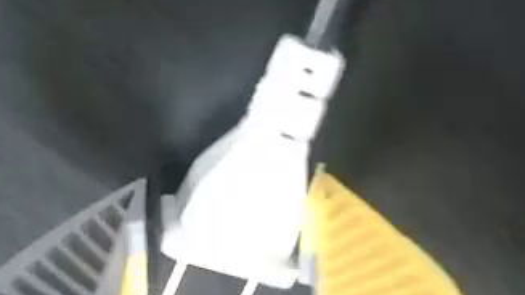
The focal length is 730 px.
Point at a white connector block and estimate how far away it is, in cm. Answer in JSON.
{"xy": [235, 217], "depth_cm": 10.8}
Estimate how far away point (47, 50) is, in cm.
10.4
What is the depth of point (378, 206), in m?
0.12
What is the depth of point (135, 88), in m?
0.11
